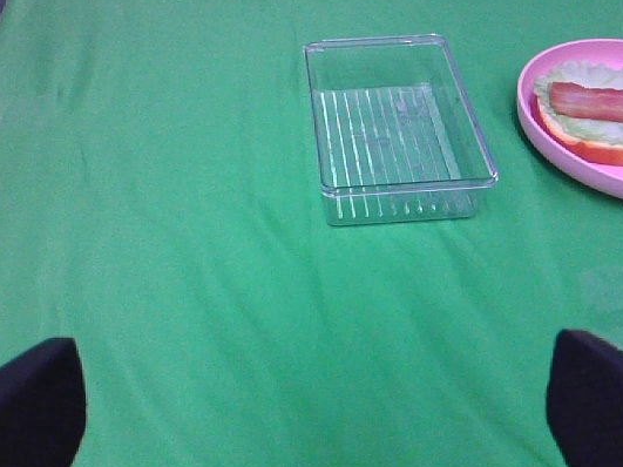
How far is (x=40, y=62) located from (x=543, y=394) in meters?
0.551

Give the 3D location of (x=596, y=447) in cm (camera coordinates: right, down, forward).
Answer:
(5.1, 3.8, 10.5)

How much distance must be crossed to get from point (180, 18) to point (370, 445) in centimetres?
50.2

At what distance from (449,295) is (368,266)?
0.204 ft

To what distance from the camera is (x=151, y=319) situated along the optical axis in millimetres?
408

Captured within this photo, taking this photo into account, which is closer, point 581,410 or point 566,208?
point 581,410

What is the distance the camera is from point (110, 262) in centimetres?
43.9

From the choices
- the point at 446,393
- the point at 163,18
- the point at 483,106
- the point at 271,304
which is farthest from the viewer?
the point at 163,18

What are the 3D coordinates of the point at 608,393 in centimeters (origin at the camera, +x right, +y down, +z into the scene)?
(5.1, 2.7, 10.0)

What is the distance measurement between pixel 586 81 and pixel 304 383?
384 millimetres

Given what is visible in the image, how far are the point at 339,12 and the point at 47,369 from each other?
0.618m

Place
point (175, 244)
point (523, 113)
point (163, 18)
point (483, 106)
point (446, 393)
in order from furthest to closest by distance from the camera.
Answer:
point (163, 18) → point (483, 106) → point (523, 113) → point (175, 244) → point (446, 393)

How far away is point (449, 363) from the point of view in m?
0.388

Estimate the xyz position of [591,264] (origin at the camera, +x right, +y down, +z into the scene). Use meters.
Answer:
(0.211, 0.023, 0.438)

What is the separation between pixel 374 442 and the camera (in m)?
0.356

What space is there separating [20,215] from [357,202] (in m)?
0.268

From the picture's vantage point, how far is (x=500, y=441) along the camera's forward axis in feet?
1.170

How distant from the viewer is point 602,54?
1.869 feet

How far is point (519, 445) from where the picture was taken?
1.165 ft

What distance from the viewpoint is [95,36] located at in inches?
24.45

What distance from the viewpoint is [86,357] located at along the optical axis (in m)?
0.391

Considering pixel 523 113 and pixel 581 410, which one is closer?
pixel 581 410

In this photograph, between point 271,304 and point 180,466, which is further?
point 271,304
